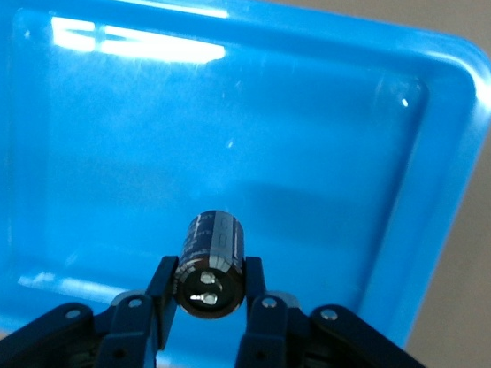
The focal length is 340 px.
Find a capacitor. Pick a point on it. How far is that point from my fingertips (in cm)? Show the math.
Where the fingertips would meet: pixel (210, 289), depth ≈ 16.4 cm
Capacitor: pixel (211, 262), depth ≈ 13.0 cm
Forward = object depth - fingertip depth = 13.0 - 16.4 = -3.4 cm
Right of the fingertips ≈ 0.3 cm
Down from the fingertips ≈ -2.3 cm
Total distance = √(forward² + right² + down²) = √((-3.4)² + 0.3² + (-2.3)²) = 4.1 cm
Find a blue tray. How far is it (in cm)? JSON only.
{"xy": [441, 57], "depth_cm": 19.3}
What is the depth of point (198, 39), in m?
0.23
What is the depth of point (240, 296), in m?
0.13
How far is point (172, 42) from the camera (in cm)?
22.8
